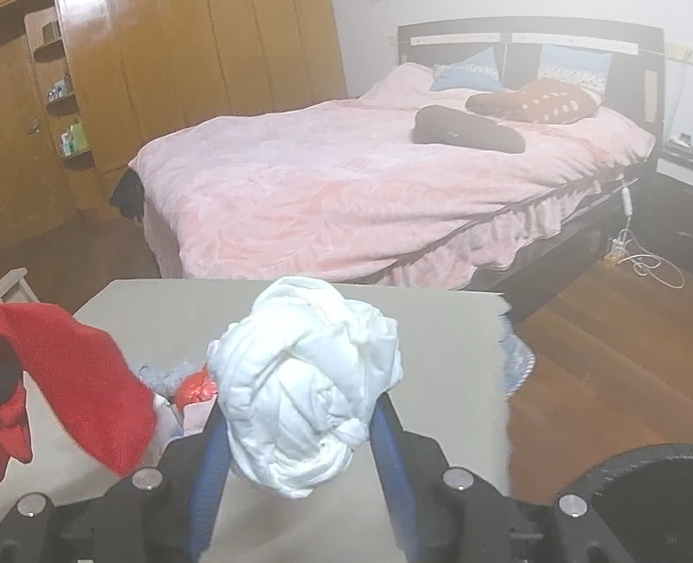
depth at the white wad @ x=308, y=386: 0.10 meters
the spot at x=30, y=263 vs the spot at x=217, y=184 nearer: the spot at x=217, y=184
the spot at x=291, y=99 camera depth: 3.19 meters
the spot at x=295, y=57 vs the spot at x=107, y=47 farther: the spot at x=295, y=57
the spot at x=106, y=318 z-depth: 0.48 meters
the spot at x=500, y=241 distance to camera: 0.93 meters
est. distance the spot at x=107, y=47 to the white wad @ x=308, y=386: 3.23 meters
